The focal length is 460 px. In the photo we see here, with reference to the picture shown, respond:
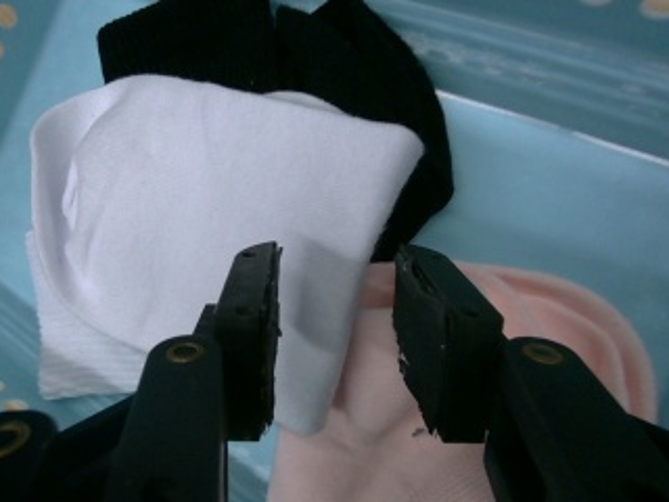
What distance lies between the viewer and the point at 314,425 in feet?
0.35

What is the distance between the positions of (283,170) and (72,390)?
4.78 inches

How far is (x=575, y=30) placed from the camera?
13.4cm

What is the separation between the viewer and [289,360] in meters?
0.10

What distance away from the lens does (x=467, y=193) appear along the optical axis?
0.14 meters

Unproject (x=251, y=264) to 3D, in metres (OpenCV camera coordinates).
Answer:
(-0.016, 0.003, 0.087)

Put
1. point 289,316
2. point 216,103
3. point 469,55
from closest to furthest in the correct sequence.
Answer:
point 289,316
point 216,103
point 469,55

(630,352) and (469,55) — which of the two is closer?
(630,352)

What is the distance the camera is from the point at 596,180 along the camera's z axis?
13.5 cm

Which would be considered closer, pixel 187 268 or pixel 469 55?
pixel 187 268

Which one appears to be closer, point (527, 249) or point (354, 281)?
point (354, 281)

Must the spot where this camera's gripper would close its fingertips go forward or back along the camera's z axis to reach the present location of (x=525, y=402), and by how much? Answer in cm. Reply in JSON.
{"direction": "back", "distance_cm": 5.2}

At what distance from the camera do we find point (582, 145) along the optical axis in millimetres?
137

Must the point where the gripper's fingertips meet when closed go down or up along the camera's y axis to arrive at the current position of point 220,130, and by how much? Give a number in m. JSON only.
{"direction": "up", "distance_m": 0.041}

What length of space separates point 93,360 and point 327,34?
0.438ft

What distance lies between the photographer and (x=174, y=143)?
12.7 centimetres

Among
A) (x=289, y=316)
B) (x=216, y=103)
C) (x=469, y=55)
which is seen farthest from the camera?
(x=469, y=55)

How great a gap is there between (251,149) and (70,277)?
72 mm

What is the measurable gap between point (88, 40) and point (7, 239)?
0.10 metres

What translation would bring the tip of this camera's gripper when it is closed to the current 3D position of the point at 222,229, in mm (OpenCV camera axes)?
(-30, -14, 8)

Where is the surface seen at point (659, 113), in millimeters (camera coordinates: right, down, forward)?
(89, -38, 132)

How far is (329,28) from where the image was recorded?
5.36 inches

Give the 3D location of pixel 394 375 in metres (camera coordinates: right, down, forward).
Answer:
(0.015, 0.031, 0.116)

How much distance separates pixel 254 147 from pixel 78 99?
0.07 metres

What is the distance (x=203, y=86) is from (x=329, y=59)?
0.04m

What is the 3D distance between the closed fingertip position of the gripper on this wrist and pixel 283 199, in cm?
2.5

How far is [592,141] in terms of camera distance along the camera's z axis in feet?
0.45
